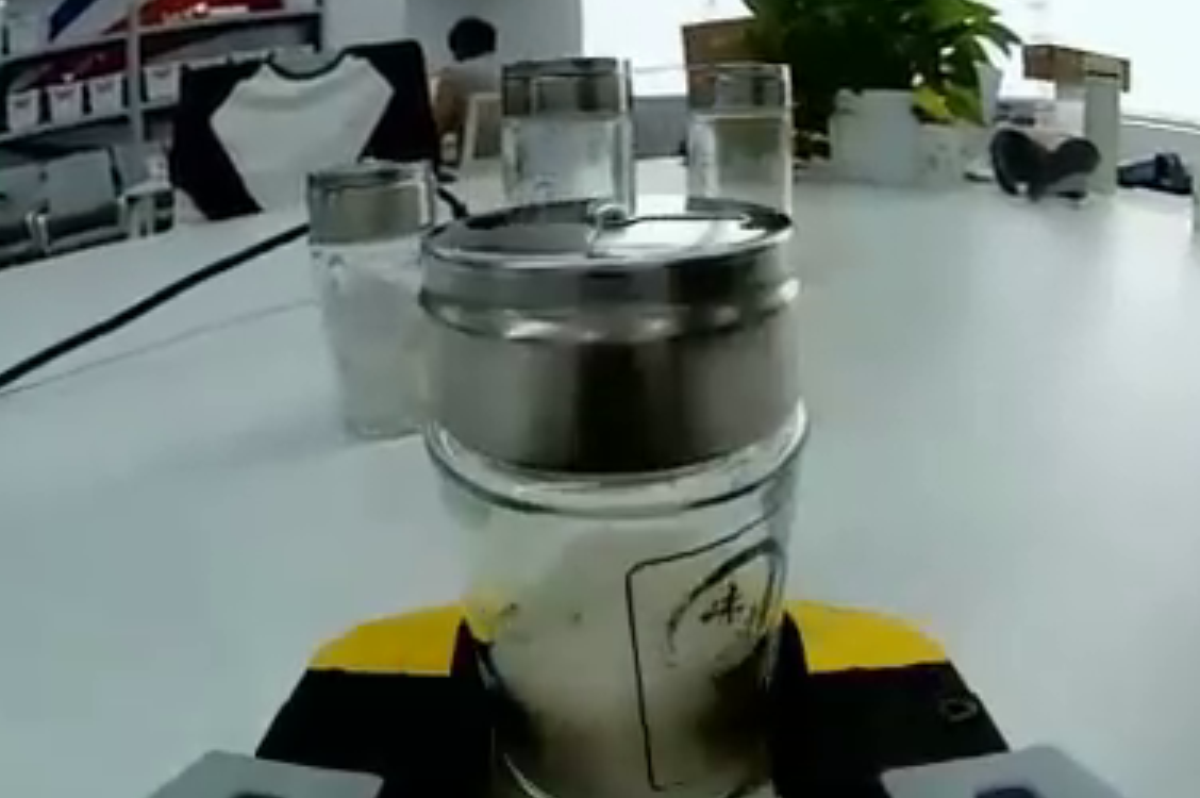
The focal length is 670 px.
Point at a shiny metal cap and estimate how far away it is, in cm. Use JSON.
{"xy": [607, 343], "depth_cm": 6.7}
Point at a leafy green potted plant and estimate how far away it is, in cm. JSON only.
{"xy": [885, 33], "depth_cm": 77.4}
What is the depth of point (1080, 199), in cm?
70.1
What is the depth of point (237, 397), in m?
0.24
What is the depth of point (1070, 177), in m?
0.67
